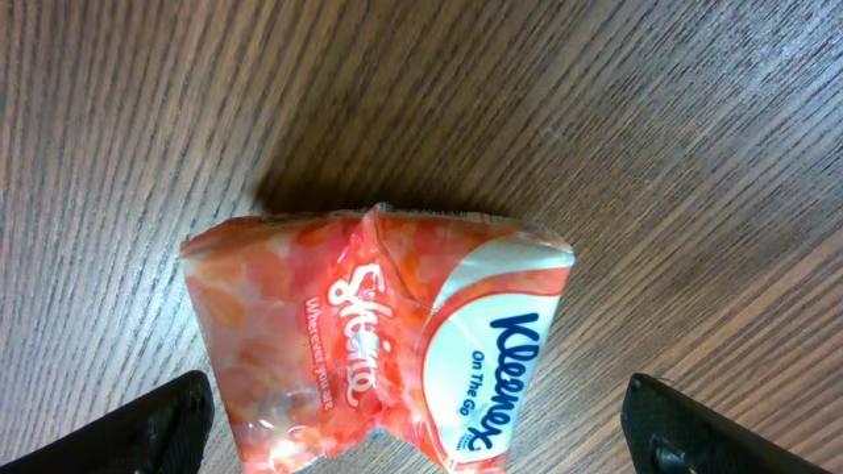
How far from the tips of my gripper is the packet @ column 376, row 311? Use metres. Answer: 0.024 m.
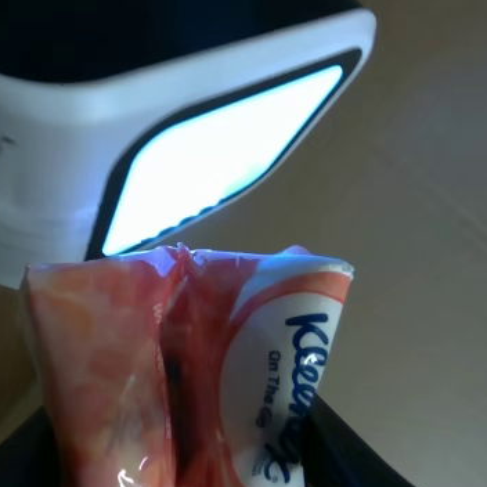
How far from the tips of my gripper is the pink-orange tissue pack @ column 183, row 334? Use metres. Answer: 0.024 m.
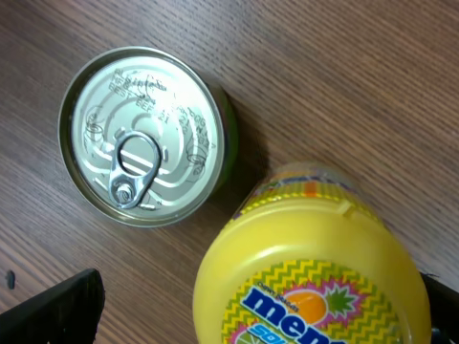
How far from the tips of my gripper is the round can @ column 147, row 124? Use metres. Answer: 0.078 m.
